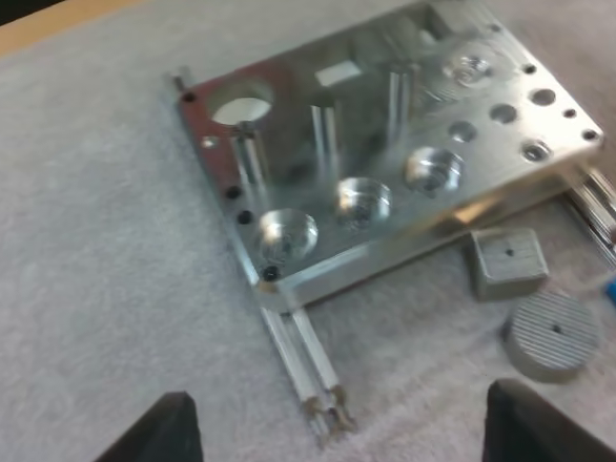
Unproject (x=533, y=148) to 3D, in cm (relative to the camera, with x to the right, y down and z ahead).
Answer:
(14.4, -5.3, 41.1)

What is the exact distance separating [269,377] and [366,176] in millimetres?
143

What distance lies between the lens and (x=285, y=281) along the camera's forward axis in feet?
1.250

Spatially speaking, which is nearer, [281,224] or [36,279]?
[281,224]

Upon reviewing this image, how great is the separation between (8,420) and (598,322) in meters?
0.380

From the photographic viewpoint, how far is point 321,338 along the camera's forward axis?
1.376 feet

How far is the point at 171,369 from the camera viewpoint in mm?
420

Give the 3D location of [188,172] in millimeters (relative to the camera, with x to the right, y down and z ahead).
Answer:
(-94, -46, 505)

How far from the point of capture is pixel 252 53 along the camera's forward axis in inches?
22.41

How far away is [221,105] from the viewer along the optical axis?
0.472 metres

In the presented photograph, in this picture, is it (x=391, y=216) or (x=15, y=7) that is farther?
(x=15, y=7)

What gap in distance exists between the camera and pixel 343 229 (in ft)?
1.299

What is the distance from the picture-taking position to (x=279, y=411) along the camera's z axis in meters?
0.397

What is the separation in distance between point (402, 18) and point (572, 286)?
232 mm

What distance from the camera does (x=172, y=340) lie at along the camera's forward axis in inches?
16.92

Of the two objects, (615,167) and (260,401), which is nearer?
(260,401)

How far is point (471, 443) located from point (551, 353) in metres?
0.070

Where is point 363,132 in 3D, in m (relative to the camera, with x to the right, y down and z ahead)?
(0.037, -0.066, 0.433)

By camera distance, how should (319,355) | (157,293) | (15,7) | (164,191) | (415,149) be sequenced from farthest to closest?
(15,7)
(164,191)
(157,293)
(415,149)
(319,355)

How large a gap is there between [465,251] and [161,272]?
0.703 ft

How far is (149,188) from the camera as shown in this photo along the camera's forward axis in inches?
19.71

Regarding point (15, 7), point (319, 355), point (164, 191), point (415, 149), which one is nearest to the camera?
point (319, 355)

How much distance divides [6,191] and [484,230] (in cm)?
36.8
